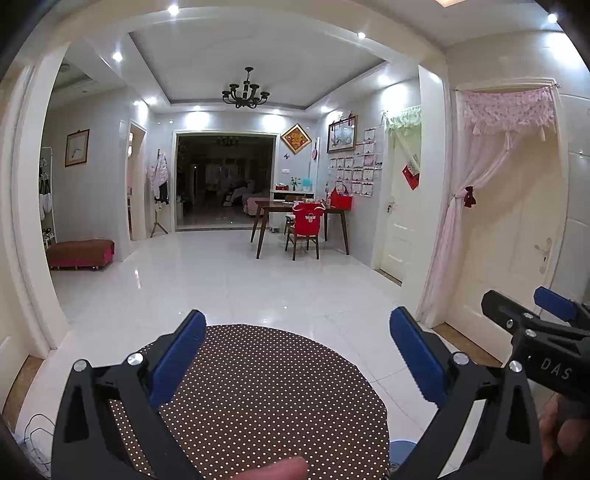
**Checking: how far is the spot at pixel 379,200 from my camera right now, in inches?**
109.2 inches

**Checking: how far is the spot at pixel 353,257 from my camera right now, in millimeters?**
3411 millimeters

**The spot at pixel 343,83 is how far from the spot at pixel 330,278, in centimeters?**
274.4 centimeters

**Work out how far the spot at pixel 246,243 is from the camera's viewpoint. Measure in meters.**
3.737 meters

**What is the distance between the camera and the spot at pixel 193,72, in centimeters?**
220.7 centimeters

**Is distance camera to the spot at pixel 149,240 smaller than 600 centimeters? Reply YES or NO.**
YES

